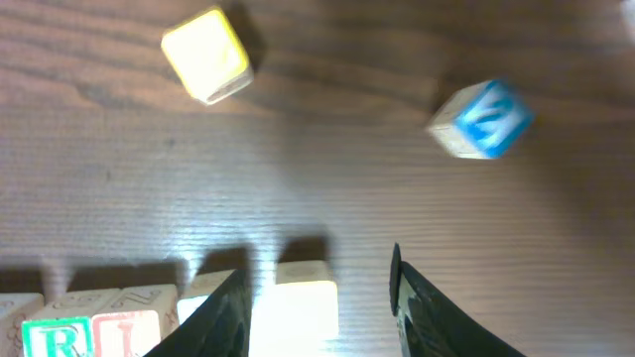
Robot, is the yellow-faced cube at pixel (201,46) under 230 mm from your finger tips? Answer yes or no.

yes

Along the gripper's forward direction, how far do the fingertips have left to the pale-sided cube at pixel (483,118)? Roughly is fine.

approx. 86 mm

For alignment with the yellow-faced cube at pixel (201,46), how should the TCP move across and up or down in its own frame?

51 mm left / 65 mm up

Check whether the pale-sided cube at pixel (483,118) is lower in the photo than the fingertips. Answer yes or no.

no

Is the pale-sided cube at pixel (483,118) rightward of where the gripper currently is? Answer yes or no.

yes

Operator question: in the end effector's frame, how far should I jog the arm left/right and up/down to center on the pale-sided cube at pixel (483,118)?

84 mm right / 31 mm up

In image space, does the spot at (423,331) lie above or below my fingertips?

below

